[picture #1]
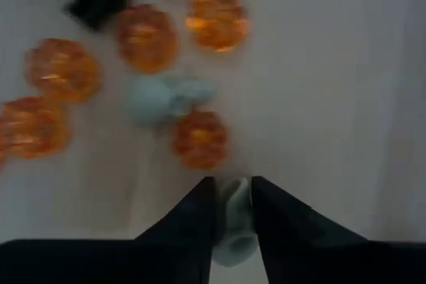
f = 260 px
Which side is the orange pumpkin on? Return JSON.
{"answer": "left"}

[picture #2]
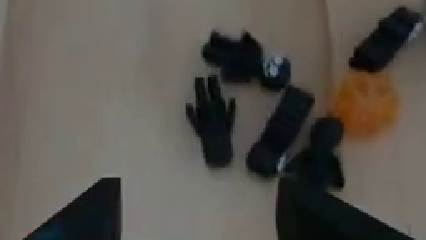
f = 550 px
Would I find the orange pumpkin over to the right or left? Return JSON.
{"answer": "right"}

